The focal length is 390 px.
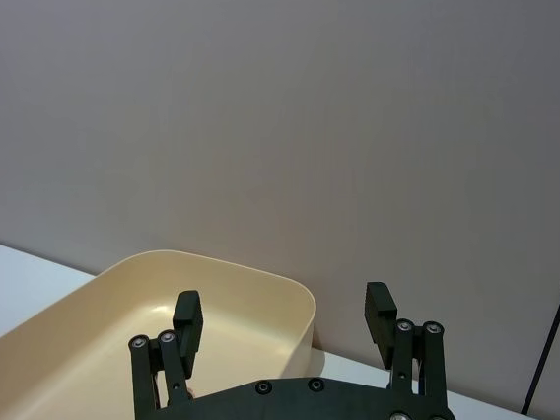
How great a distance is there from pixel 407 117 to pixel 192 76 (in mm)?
202

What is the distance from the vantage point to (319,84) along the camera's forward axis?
32.0 cm

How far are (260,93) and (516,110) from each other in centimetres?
19.8

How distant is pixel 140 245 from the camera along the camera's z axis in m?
0.509

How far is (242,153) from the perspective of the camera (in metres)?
0.379

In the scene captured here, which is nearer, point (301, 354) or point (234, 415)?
point (234, 415)

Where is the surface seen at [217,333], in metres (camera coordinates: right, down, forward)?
(-0.073, 0.145, 0.451)

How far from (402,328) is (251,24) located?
0.276 meters

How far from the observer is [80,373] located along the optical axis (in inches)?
15.61

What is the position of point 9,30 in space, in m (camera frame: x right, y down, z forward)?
(-0.319, -0.212, 0.452)

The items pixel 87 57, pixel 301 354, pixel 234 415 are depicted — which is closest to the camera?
pixel 234 415

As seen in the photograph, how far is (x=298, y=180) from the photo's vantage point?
36.5 cm

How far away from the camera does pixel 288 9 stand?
30.7 cm

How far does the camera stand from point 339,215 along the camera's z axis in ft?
1.179

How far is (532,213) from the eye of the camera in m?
0.286

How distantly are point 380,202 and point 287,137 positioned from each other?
100 mm

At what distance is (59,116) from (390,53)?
401 millimetres

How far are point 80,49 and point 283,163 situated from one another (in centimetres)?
26.1

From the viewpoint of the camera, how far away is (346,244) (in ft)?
1.209

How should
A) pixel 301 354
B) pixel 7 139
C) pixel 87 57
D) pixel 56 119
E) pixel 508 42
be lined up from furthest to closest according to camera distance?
pixel 7 139
pixel 56 119
pixel 87 57
pixel 301 354
pixel 508 42

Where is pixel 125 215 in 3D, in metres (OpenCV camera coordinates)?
(-0.199, 0.007, 0.497)

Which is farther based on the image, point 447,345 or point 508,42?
point 447,345

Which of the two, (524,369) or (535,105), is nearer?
(535,105)
